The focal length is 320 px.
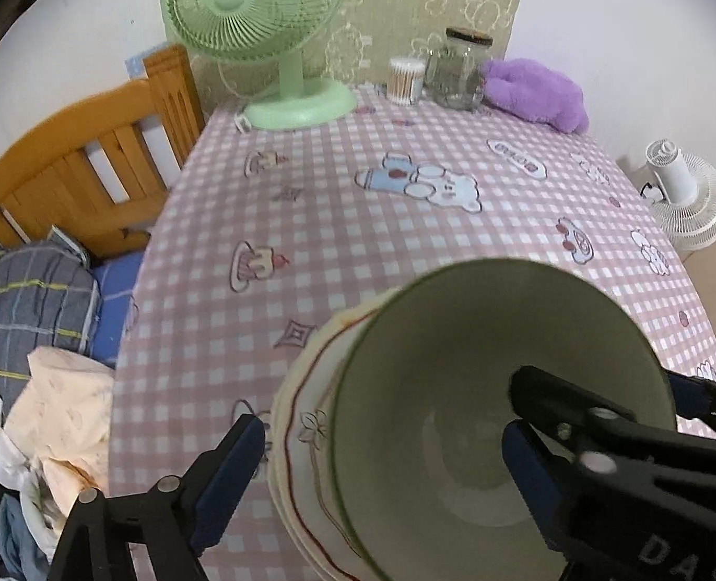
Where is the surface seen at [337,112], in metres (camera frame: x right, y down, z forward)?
(-0.033, -0.255, 0.407)

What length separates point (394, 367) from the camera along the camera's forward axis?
0.340ft

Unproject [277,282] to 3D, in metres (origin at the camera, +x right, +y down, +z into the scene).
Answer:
(-0.066, -0.007, 0.256)

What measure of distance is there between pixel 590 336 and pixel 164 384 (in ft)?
0.880

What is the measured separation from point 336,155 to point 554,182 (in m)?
0.285

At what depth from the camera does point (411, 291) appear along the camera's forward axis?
10.5 cm

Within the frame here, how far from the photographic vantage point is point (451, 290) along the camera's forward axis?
0.111 metres

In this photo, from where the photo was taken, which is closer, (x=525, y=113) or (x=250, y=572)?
(x=250, y=572)

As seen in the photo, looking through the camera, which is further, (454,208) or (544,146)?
(544,146)

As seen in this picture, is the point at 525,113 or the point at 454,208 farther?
the point at 525,113

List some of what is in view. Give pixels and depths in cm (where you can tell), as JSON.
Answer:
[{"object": "checked tablecloth", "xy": [378, 227], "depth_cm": 29.1}, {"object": "cream bowl", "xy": [303, 456], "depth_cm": 13.8}, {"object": "green bowl", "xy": [483, 435]}]

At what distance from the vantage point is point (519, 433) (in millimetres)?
84

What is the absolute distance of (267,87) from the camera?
1.437 feet

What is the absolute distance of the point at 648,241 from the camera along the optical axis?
316mm

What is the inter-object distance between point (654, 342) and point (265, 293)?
1.283ft

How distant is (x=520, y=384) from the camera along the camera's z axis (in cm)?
9.6

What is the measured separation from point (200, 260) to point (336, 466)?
251mm

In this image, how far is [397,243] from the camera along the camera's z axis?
0.916 feet
